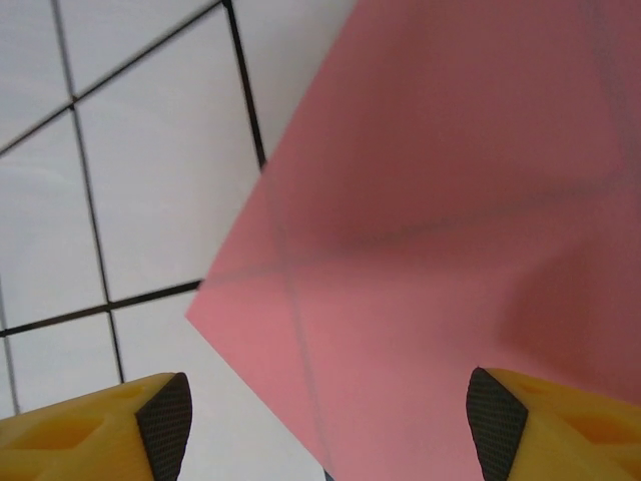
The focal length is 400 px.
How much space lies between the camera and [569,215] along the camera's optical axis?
0.097 metres

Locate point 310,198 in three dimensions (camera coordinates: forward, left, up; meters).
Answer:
(0.131, 0.003, 0.015)

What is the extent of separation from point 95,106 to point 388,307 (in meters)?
0.161

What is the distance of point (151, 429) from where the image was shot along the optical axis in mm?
75

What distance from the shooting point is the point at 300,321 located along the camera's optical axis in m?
0.134

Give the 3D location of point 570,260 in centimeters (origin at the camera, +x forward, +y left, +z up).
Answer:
(9.7, -6.2, -0.4)

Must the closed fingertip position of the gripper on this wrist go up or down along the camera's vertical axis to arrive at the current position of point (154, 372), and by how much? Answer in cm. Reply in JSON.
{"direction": "down", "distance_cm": 2.0}

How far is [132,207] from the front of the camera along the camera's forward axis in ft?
0.563

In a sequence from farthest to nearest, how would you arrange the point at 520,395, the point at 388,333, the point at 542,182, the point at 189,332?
the point at 189,332
the point at 388,333
the point at 542,182
the point at 520,395

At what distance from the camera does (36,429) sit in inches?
2.60

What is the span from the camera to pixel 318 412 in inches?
5.20

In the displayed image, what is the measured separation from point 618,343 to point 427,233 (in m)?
0.052

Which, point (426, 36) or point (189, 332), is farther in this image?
point (189, 332)

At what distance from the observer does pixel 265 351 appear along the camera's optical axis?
0.464ft

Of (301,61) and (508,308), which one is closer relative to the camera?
(508,308)

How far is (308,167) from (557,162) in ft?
0.233

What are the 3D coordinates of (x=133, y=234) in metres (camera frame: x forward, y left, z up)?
(0.172, 0.081, 0.004)

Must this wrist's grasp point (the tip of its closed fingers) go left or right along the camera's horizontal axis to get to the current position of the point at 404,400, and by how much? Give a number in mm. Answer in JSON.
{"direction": "right", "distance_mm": 23}

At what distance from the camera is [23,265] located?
8.50 inches

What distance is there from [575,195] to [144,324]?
0.540 ft

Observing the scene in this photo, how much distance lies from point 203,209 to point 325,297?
60mm

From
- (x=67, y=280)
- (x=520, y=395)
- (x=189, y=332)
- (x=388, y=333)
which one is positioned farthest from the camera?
(x=67, y=280)

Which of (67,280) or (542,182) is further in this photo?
(67,280)

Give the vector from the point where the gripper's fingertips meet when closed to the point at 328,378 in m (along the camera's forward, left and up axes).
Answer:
(0.037, -0.001, -0.010)

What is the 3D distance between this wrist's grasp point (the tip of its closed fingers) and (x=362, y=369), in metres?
0.034

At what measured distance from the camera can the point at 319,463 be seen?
0.133 m

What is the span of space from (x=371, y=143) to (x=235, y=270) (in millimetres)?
67
